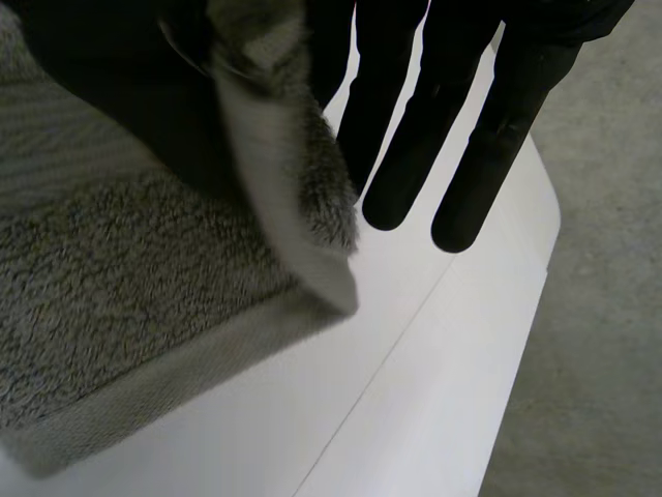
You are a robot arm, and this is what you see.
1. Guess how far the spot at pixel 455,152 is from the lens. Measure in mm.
375 mm.
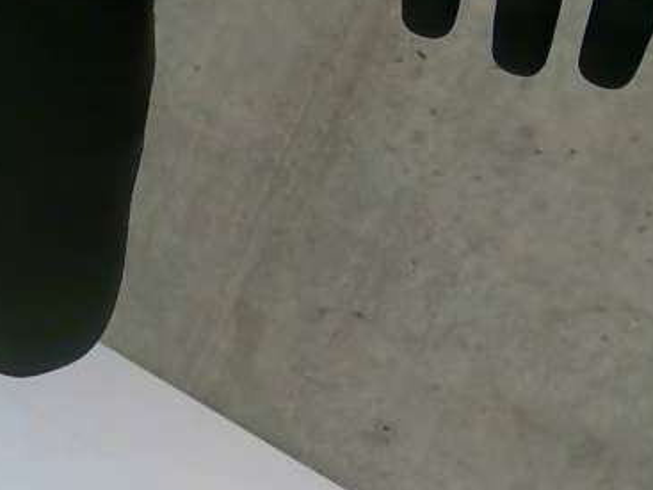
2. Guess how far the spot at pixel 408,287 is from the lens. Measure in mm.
694 mm.
